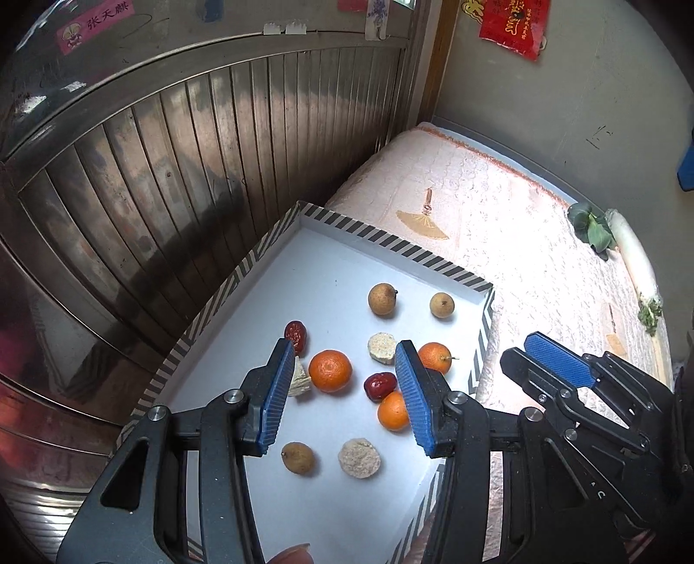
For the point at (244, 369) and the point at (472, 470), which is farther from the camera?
the point at (244, 369)

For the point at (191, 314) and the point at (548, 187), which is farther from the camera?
the point at (548, 187)

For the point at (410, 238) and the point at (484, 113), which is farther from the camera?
the point at (484, 113)

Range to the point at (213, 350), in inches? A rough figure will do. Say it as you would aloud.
eight inches

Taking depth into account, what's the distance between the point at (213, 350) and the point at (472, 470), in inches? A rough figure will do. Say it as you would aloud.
nine inches

